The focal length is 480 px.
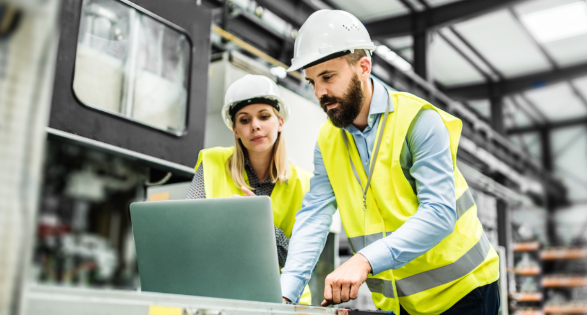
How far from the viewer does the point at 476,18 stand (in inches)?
210

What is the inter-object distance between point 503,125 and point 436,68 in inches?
81.6

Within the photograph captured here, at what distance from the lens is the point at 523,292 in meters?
8.77

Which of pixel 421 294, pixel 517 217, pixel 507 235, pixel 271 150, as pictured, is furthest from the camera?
pixel 517 217

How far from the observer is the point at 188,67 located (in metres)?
2.36

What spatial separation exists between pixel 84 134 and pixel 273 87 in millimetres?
796

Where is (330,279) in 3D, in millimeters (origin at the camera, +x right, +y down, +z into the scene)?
(89, 290, 1138)

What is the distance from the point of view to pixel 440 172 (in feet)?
4.27

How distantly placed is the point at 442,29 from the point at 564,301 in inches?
233

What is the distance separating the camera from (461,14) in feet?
17.7

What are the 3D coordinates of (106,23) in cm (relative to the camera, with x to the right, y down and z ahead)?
(-78, -56, 199)

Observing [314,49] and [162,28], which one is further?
[162,28]

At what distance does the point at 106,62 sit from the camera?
6.57 ft

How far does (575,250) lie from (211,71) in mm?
9104

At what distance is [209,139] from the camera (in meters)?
2.67

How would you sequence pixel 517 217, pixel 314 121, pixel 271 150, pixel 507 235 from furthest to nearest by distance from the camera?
pixel 517 217 > pixel 507 235 > pixel 314 121 > pixel 271 150

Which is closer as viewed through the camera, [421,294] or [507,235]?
[421,294]

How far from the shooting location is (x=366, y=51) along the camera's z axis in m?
1.61

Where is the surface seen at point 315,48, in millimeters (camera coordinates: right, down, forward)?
(70, -353, 1535)

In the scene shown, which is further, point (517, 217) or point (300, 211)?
point (517, 217)

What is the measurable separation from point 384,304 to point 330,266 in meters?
1.27

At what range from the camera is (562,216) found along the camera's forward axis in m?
12.1

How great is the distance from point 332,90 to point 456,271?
65 cm
